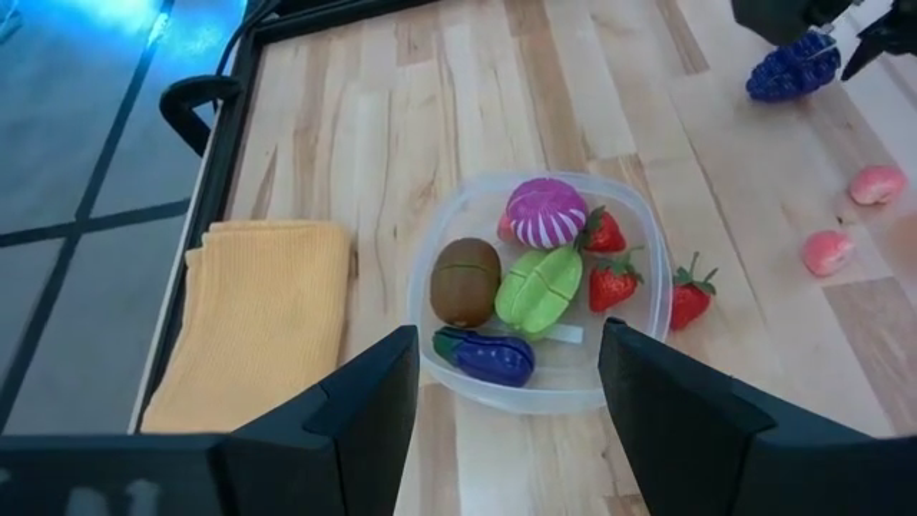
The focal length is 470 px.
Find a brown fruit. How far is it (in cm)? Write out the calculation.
Position in the image: (466, 280)
Endpoints: (454, 326), (474, 238)
Span in pixels = sqrt((474 - 454)**2 + (326 - 238)**2) = 90 px
Real span ~ 6.5 cm
Depth = focal length * real span / span in pixels = 470 * 6.5 / 90 = 33.9 cm
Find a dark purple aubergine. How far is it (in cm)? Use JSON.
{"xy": [487, 356], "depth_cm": 30.5}
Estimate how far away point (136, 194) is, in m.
1.819
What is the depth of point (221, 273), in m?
0.384
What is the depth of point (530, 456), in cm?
30.4
